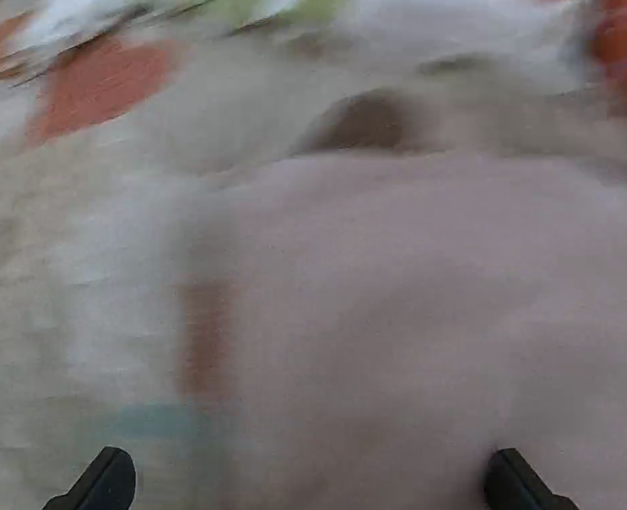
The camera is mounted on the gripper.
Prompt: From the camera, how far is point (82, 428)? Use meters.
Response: Around 0.116 meters.

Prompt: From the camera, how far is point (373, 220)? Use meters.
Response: Around 0.164 meters.

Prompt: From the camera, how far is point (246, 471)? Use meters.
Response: Around 0.118 meters.

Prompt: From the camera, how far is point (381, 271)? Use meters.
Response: Around 0.151 meters.

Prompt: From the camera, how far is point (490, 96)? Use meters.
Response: Around 0.228 meters.

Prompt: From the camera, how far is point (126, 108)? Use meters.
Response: Around 0.184 meters.

